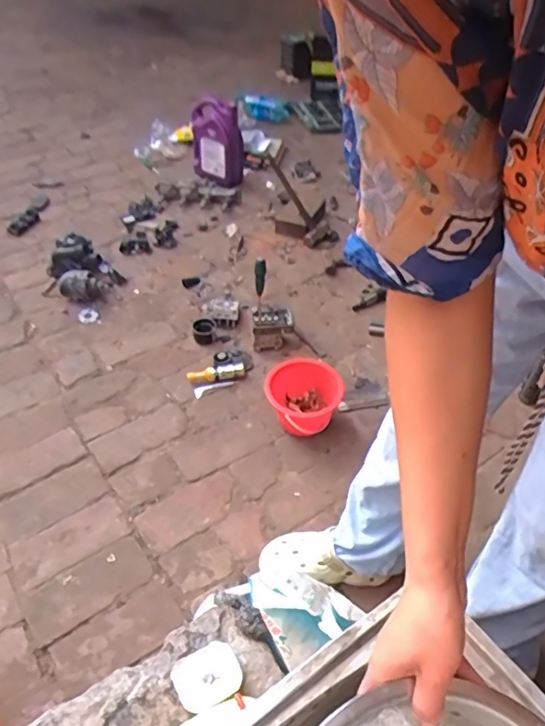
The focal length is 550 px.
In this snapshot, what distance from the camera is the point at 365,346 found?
62.40 inches

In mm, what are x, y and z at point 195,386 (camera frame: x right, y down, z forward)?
(-196, 61, 1436)

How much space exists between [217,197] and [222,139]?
23.7 centimetres

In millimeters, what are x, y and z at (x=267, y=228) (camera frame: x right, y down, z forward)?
(-15, -485, 2041)

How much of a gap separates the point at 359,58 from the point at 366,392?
3.965 ft

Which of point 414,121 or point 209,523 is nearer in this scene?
point 414,121

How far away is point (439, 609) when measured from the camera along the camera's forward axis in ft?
1.233

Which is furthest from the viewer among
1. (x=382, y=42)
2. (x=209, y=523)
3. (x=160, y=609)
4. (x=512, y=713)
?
(x=209, y=523)

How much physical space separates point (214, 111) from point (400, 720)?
2.128 metres

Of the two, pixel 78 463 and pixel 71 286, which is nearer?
pixel 78 463

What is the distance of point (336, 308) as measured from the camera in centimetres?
171.4

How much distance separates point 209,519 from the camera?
1.185 metres

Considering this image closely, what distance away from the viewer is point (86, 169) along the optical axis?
7.506ft

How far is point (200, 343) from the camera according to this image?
1.570 metres

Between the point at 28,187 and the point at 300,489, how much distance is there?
5.383ft

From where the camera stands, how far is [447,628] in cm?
37.4

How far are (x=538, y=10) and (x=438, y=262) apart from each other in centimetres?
16.3

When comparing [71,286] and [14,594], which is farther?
[71,286]

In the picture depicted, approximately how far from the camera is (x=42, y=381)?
4.818 feet

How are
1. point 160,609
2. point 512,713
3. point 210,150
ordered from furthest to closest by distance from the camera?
point 210,150
point 160,609
point 512,713

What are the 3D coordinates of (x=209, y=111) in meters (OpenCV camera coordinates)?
(-0.230, -0.928, 2.122)

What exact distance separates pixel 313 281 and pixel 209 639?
4.012 feet

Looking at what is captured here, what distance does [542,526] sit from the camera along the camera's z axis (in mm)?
675
